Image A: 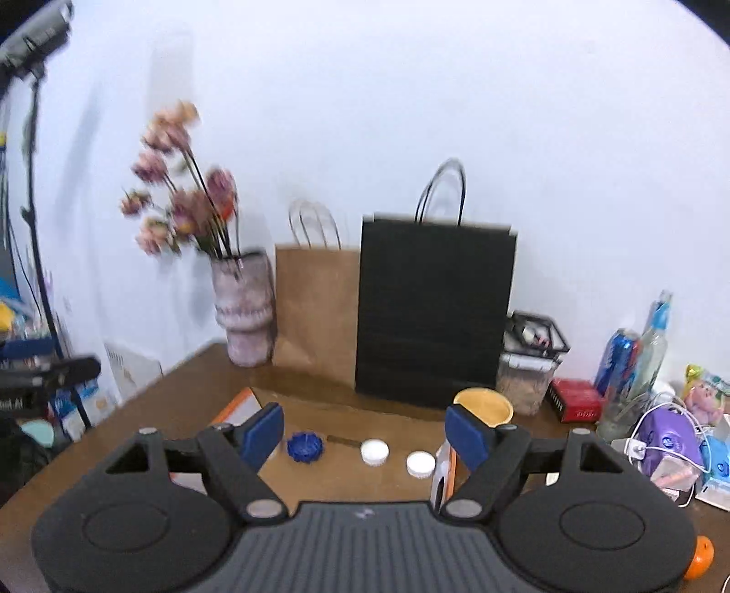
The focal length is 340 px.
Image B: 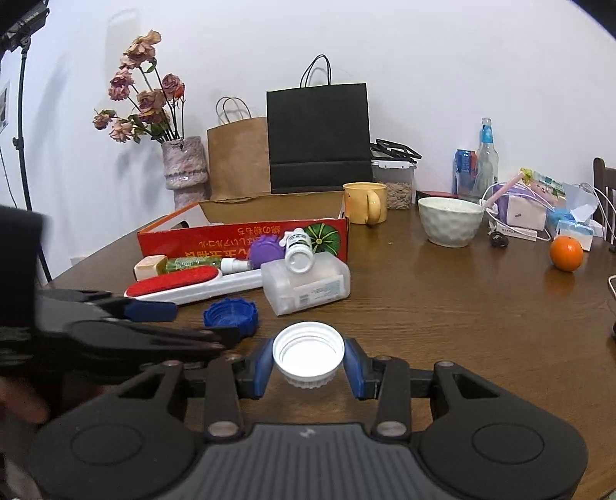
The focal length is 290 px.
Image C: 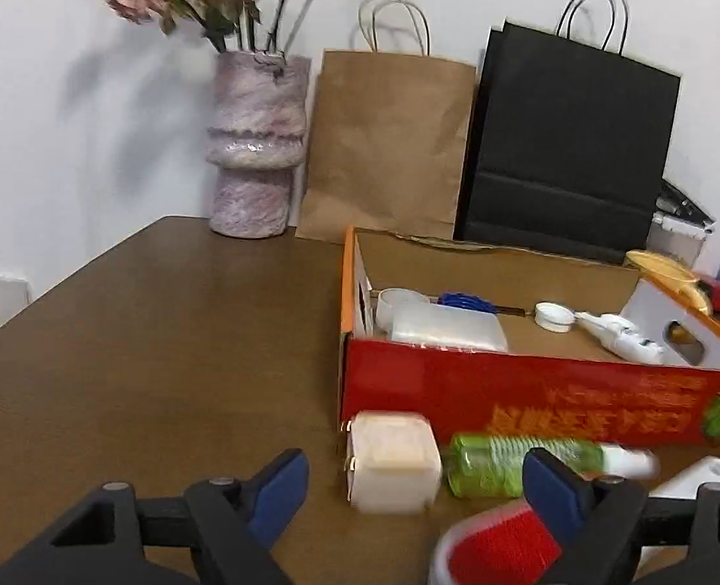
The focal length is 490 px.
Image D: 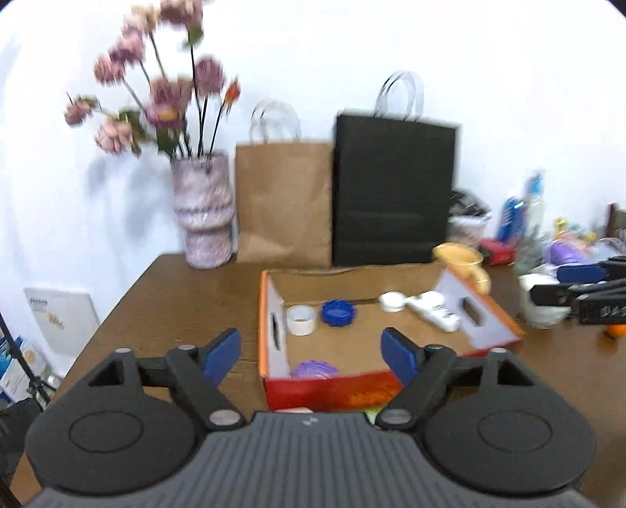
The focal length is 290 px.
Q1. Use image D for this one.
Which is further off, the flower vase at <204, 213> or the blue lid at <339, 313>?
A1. The flower vase.

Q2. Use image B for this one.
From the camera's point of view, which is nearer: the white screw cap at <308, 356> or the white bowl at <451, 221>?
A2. The white screw cap.

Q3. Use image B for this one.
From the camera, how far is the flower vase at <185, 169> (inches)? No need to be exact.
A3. About 28 inches.

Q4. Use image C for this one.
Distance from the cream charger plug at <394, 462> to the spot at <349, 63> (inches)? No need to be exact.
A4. About 22 inches.

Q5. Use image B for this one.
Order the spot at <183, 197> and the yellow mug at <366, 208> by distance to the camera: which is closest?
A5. The yellow mug at <366, 208>.

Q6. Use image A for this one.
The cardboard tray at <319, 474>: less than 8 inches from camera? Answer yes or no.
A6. No.

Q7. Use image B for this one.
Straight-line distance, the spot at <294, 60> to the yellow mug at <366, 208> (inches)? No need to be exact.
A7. About 20 inches.

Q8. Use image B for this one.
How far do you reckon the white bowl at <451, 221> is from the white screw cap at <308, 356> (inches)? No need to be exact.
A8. About 14 inches.

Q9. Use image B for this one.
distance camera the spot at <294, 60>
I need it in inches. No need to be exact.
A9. About 25 inches.

